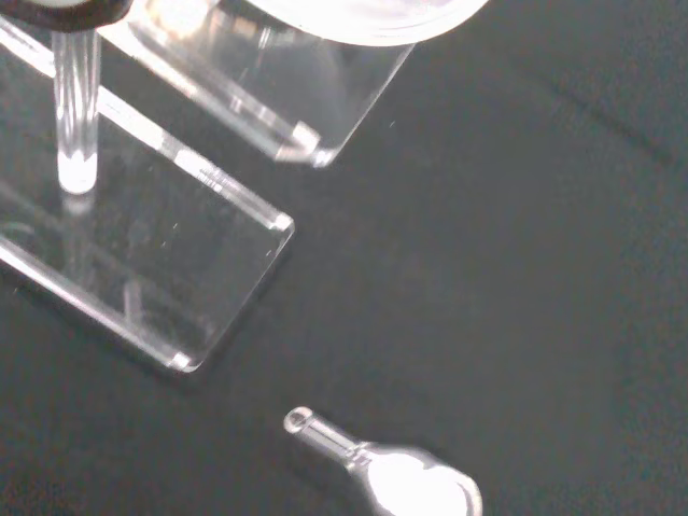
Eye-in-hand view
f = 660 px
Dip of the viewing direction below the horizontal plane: 60°
